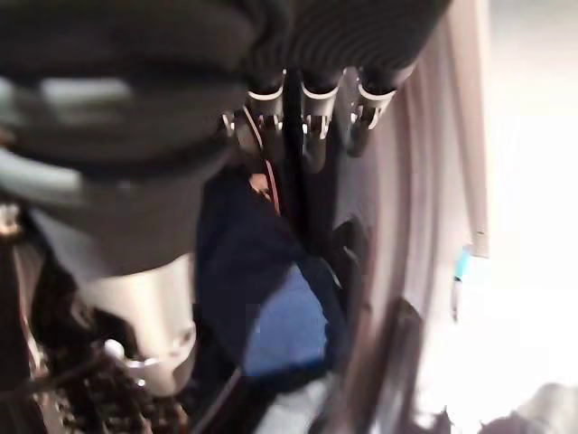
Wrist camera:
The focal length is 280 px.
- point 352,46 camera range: 3 in
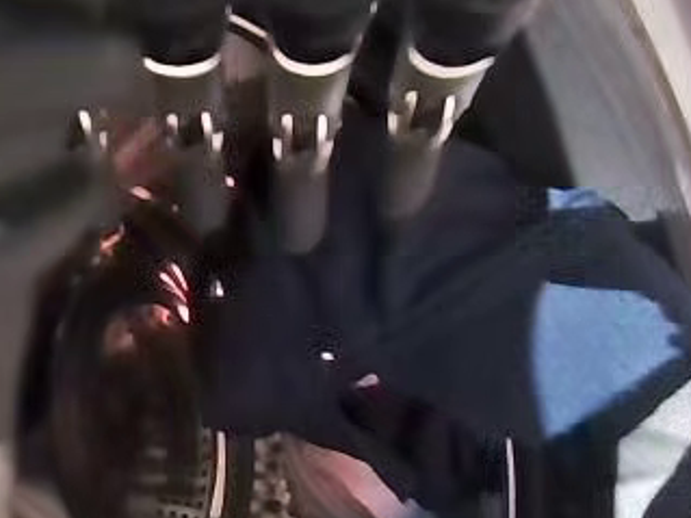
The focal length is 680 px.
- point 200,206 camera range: 8 in
